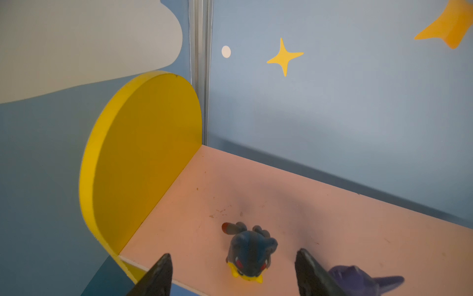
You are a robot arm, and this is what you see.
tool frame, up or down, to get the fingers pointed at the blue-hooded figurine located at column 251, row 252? down
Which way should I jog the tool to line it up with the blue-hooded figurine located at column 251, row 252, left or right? right
